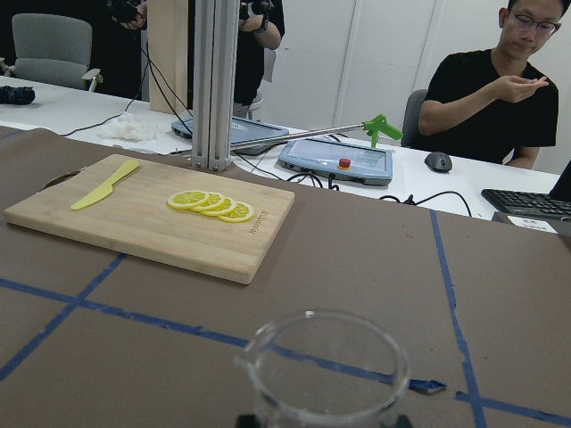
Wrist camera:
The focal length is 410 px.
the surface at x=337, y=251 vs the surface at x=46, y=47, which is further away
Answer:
the surface at x=46, y=47
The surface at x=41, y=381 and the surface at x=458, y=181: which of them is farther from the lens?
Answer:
the surface at x=458, y=181
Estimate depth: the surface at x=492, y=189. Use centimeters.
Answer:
108.0 cm
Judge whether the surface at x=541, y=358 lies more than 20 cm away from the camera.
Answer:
yes
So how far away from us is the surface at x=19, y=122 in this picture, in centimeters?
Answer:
114.4 cm
